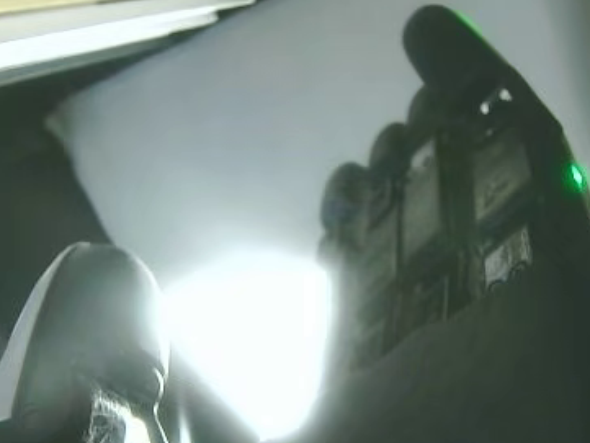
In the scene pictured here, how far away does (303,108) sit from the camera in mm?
428

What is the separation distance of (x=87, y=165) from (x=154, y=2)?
0.357 m

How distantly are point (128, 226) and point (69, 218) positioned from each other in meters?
0.081

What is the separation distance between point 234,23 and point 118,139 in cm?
18.2

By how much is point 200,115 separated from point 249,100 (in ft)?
0.180

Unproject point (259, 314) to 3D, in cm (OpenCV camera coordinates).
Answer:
(-3.6, 9.5, 54.8)

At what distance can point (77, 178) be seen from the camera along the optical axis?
0.604m

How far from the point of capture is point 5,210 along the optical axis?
2.155 feet

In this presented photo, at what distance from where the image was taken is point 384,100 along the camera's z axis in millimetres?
389

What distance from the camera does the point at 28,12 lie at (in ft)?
0.710

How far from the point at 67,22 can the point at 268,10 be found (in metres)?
0.213

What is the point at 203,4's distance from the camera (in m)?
0.290

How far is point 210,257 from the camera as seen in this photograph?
1.803 ft

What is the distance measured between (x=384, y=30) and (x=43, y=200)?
0.437 meters

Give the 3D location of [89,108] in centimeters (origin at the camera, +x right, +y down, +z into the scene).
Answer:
(-19.3, -10.5, 55.1)

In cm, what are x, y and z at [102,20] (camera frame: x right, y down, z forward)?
(-7.8, -8.2, 24.2)

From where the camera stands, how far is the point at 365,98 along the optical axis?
397 mm

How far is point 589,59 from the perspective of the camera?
0.317 m
